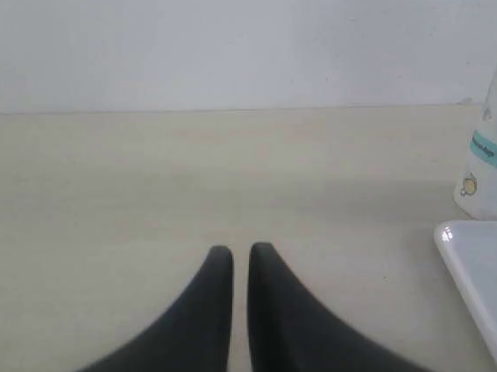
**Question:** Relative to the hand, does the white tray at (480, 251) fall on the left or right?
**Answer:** right

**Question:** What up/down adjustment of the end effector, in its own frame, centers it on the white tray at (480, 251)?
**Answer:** 0.124 m down

